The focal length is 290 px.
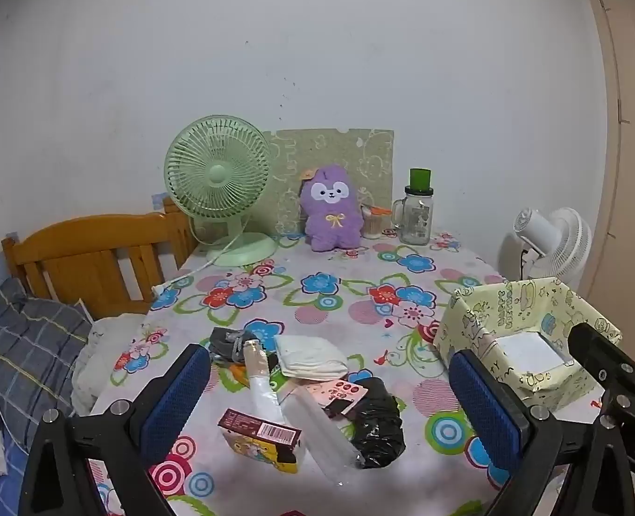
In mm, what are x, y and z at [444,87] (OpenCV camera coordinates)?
(355, -489, 657)

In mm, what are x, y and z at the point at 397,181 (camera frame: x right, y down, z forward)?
(223, -214, 766)

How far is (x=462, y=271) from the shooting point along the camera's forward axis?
1.815 ft

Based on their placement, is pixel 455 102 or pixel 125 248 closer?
pixel 455 102

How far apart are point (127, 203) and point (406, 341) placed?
0.810 metres

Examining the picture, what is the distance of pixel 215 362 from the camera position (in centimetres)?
34.9

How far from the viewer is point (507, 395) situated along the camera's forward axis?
0.222 feet

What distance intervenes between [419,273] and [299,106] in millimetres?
503

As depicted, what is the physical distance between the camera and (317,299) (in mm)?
486

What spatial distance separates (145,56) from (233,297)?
712 millimetres

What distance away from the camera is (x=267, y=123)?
0.676 m

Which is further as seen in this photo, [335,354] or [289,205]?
[289,205]

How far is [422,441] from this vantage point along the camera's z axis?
229mm

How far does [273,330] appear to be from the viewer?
410 mm

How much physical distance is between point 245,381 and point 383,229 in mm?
602

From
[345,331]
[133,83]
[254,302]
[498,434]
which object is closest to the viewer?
[498,434]

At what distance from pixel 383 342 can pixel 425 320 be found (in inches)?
3.39

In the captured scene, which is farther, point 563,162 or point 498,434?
point 563,162

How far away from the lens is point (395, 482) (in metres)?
0.193

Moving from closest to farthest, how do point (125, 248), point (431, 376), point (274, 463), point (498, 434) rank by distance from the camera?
point (498, 434), point (274, 463), point (431, 376), point (125, 248)

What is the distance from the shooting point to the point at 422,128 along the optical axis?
2.317 feet

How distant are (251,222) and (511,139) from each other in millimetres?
863

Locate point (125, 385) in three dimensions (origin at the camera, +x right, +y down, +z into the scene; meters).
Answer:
(-0.260, 0.167, 0.294)
